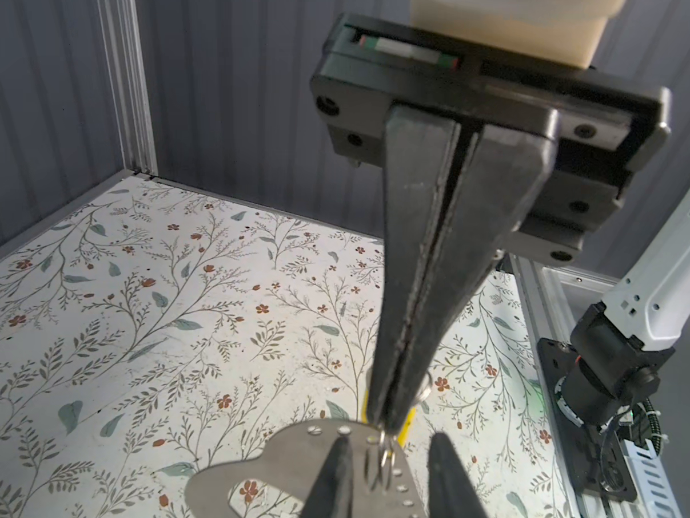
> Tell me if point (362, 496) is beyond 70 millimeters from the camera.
Yes
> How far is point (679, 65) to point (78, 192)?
Around 954 millimeters
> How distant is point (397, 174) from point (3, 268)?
Around 606 millimeters
